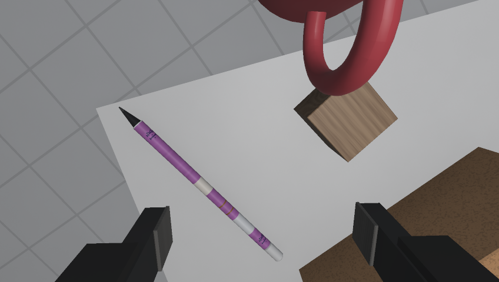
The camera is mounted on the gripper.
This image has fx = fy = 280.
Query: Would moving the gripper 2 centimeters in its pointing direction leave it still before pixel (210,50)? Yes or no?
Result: Yes.
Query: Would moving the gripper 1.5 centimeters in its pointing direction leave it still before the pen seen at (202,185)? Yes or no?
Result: Yes.
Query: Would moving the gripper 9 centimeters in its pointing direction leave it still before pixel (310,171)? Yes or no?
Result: No.
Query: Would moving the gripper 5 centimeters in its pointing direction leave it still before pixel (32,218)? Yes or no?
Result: No.
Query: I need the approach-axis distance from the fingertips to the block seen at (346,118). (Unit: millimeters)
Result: 5 millimeters.
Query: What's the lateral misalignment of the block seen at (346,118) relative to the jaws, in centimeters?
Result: Right by 4.3 centimeters.
